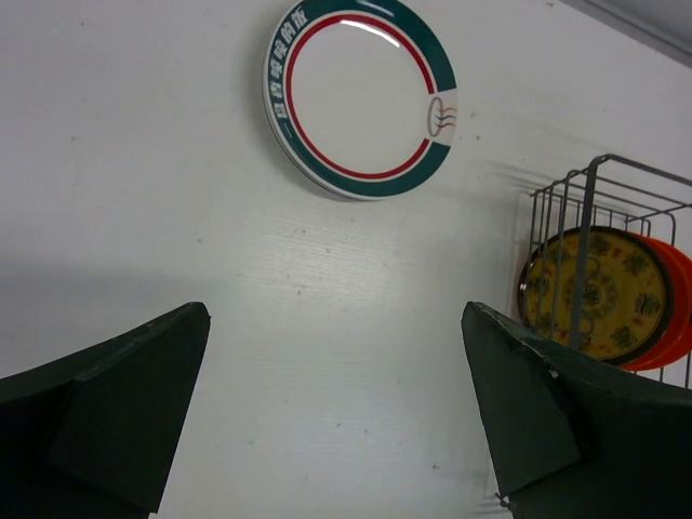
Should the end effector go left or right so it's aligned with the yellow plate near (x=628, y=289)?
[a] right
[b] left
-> [a]
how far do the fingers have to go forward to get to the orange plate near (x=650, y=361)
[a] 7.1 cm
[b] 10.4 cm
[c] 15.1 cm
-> [b]
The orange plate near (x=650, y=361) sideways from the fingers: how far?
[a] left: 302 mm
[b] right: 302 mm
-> [b]
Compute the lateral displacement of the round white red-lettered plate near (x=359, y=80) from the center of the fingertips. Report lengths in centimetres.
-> right: 1.7 cm
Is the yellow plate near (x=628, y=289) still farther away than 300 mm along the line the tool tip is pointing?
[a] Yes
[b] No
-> [b]
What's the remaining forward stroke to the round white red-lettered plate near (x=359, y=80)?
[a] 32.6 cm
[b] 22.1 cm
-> [a]
